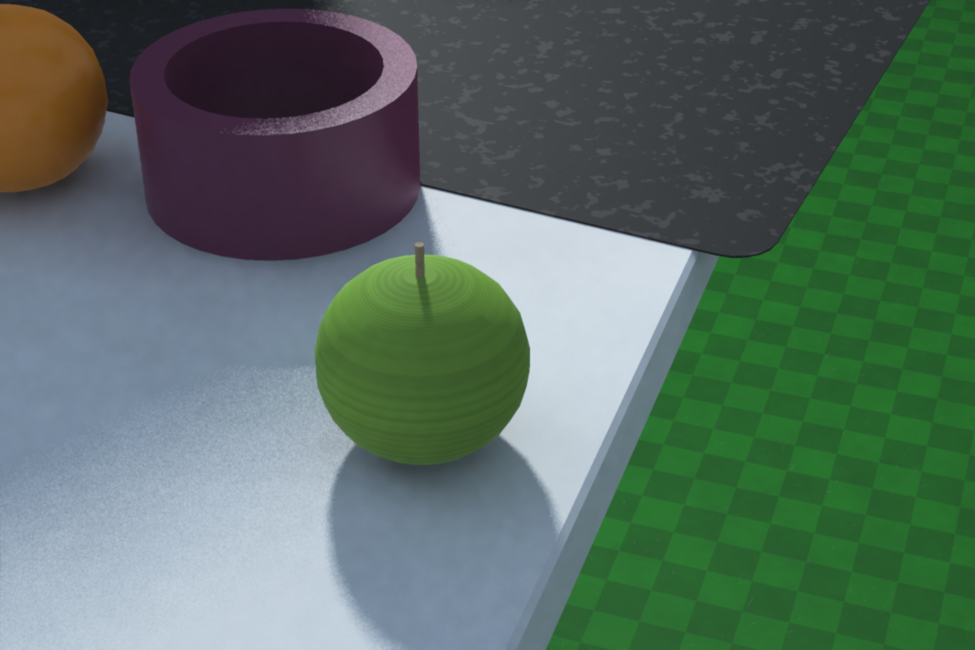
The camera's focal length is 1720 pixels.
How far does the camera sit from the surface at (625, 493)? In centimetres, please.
174.6
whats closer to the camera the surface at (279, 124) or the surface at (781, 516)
surface at (279, 124)
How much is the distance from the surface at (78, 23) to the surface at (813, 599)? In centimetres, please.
107.6
